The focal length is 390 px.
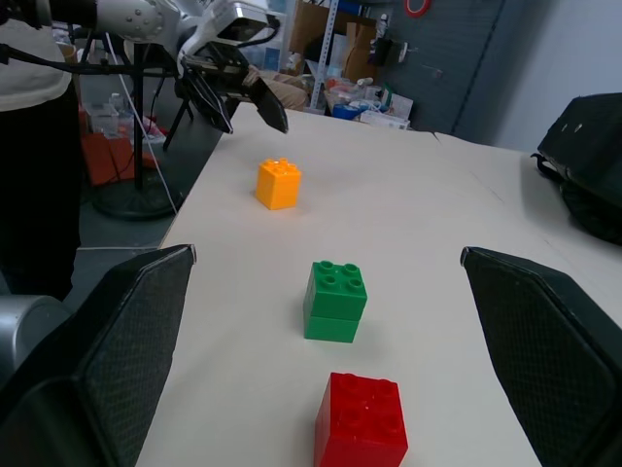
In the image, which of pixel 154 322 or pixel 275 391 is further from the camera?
pixel 275 391

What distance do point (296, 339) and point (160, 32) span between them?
1.062 ft

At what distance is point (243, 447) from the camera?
176 mm

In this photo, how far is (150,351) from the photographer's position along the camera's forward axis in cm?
7.3

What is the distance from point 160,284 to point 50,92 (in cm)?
58.4

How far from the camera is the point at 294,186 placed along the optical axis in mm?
379

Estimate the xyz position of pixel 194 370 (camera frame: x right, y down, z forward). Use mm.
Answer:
(-60, 74, 206)

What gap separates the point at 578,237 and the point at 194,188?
456mm

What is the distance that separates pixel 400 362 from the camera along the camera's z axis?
238 mm

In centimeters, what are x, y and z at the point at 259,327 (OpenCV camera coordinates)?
(-3.0, 6.0, 24.2)

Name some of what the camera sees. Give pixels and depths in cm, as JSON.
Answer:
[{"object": "black bag", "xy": [583, 175], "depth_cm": 44.3}, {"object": "red cube", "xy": [361, 419], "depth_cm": 15.6}]

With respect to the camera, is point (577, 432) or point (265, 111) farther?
point (265, 111)

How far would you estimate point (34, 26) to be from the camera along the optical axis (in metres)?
0.33

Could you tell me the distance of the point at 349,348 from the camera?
0.24 m

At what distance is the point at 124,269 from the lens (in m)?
0.07

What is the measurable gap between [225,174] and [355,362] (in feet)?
0.85

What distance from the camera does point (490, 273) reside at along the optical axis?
0.09 metres

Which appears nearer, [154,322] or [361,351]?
[154,322]
